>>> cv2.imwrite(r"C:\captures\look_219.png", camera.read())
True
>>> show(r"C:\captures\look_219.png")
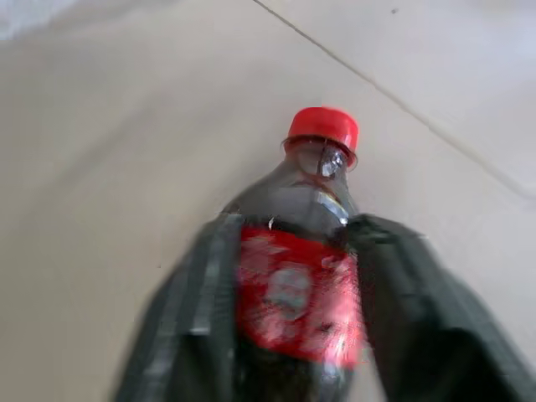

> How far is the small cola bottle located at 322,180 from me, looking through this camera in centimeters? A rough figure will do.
Roughly 11 cm from the viewpoint.
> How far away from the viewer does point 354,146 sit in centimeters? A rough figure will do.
It's 12 cm away.
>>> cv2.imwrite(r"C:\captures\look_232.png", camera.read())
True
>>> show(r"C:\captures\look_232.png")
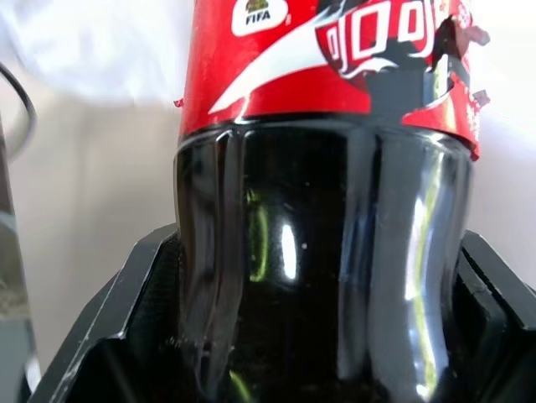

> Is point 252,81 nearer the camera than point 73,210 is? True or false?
true
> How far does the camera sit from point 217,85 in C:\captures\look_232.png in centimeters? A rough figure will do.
About 6 cm from the camera.
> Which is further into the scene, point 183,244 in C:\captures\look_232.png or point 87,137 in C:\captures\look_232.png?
Point 87,137 in C:\captures\look_232.png is farther.
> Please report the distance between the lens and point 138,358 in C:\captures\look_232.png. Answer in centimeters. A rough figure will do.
Around 6 cm.
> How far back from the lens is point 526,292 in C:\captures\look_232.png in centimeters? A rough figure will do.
6 cm, roughly.
